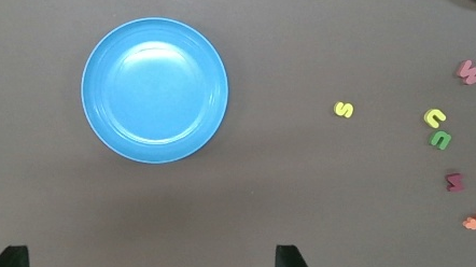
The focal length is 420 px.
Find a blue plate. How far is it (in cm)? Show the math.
Pixel: (153, 84)
Endpoints: (82, 90), (227, 90)
Apparent span = 227 - 82 = 145 px
Physical span ≈ 19.7 cm
Distance from the camera = focal length * physical span / apparent span = 420 * 19.7 / 145 = 57.1 cm
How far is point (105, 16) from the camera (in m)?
0.578
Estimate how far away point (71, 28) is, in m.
0.579
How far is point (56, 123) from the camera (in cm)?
59.1
